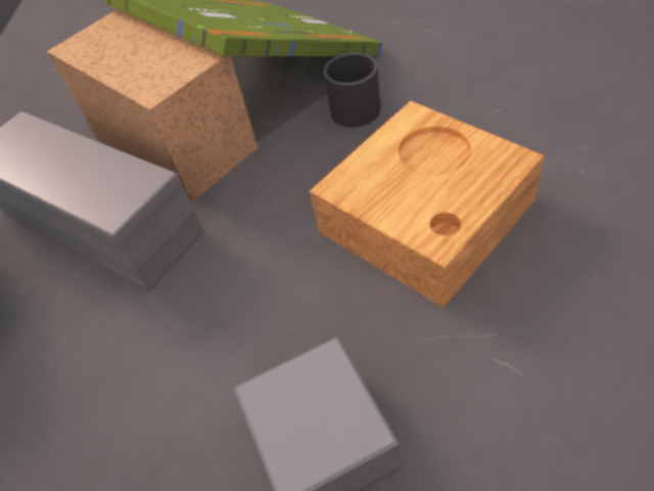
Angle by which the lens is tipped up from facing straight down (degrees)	40 degrees
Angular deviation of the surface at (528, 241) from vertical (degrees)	90 degrees
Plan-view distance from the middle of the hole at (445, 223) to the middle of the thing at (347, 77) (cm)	13 cm
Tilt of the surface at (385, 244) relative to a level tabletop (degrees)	90 degrees
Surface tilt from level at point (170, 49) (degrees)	0 degrees
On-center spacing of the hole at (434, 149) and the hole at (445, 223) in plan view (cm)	5 cm
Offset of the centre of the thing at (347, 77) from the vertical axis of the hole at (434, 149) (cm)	8 cm
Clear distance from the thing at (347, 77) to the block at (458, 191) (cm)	3 cm
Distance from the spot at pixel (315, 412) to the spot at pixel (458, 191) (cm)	12 cm
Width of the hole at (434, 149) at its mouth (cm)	3 cm
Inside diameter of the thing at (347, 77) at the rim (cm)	3 cm
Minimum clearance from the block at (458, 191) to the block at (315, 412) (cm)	5 cm
